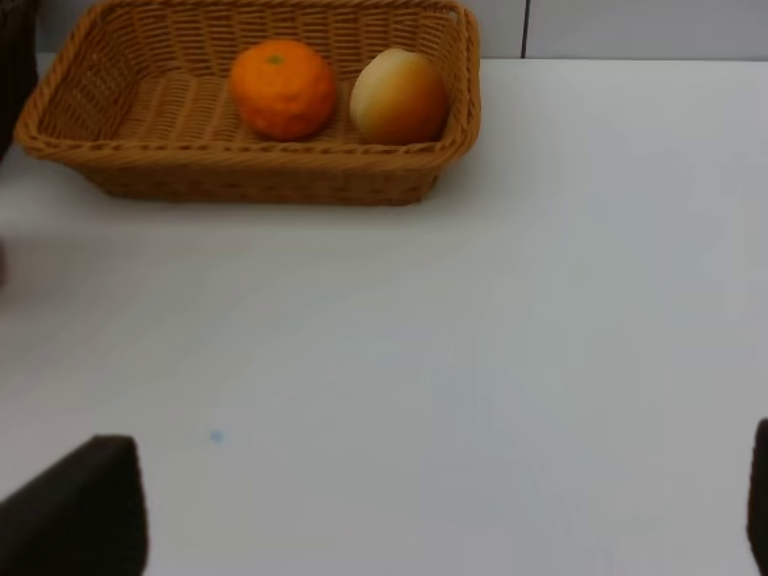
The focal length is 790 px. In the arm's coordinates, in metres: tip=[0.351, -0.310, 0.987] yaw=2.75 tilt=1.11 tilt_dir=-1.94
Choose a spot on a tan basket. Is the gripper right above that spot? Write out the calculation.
Tan basket: pixel (264, 180)
Where the gripper would land: below the image
Error right in the image ≈ -0.115 m
Error up in the image ≈ 0.333 m
Image right, in the arm's axes = (cos(yaw), sin(yaw)) = (cos(2.75), sin(2.75)) = (-0.924, 0.382)
Image up, in the arm's axes = (-sin(yaw), cos(yaw)) = (-0.382, -0.924)
Move = error right * image right + error up * image up = -0.115 * (-0.924, 0.382) + 0.333 * (-0.382, -0.924) = (-0.021, -0.352) m
New position = tip + move = (0.351, -0.310) + (-0.021, -0.352) = (0.330, -0.662) m
Distance to move = sqrt((-0.021)^2 + (-0.352)^2) = 0.353 m
Lined up (within 0.02 m)? 0.353 >= 0.02, so no
